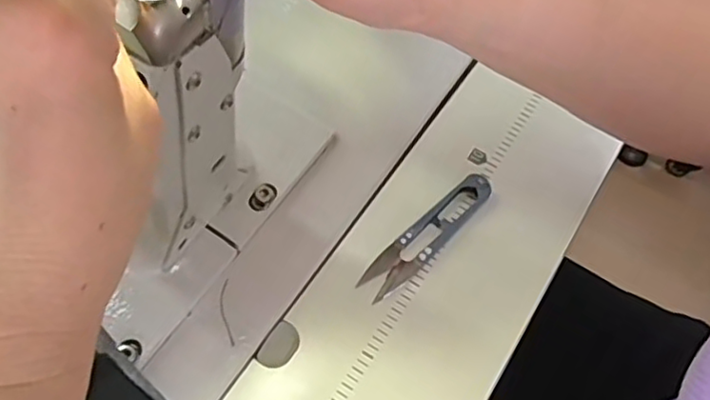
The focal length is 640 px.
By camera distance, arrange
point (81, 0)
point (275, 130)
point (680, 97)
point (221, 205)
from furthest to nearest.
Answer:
point (275, 130) > point (221, 205) > point (680, 97) > point (81, 0)

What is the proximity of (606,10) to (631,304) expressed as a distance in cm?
34.8

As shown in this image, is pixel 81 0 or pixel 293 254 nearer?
pixel 81 0

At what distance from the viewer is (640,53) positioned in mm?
278

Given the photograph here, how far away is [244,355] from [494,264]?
153 millimetres

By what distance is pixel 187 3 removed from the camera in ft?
0.698

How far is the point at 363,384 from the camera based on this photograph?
336 mm

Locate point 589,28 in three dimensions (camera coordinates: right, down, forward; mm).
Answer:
(96, -71, 265)

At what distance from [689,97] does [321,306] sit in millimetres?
210

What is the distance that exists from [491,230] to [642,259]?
100.4 centimetres

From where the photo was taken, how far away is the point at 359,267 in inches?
14.46

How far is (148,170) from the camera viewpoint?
16.5 centimetres

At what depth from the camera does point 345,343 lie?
34.6cm

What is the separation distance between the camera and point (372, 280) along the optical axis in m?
0.363

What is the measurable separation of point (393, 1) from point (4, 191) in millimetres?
146

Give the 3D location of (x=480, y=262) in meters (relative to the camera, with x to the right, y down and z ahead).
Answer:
(0.073, 0.037, 0.378)

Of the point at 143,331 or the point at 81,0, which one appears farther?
the point at 143,331

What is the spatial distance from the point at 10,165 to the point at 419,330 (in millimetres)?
257

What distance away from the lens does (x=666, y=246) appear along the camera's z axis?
49.73 inches

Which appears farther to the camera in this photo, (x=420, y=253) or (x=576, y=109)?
(x=420, y=253)

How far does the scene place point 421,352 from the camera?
346 mm

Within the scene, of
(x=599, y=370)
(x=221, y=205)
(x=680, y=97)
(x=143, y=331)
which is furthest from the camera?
(x=599, y=370)

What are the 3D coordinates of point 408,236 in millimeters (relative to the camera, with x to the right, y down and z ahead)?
(32, 21, 378)
